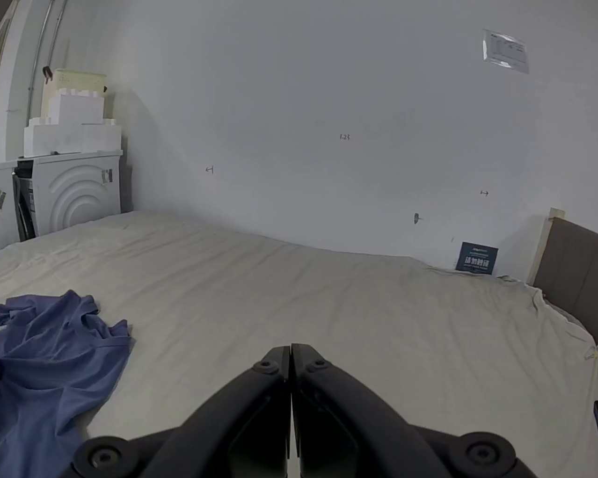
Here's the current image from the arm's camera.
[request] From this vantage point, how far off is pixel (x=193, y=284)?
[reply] Around 0.680m.
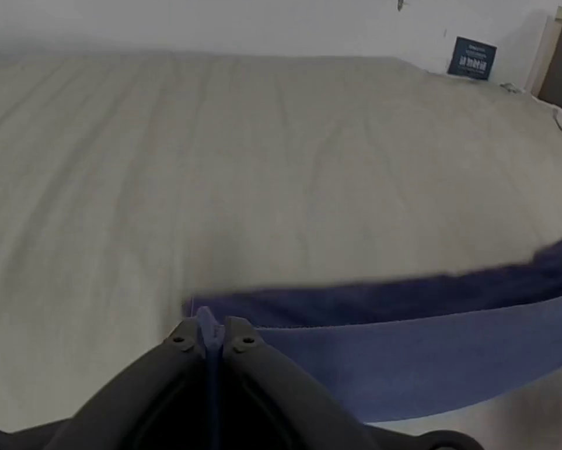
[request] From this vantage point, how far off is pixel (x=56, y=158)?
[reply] Around 0.385m.
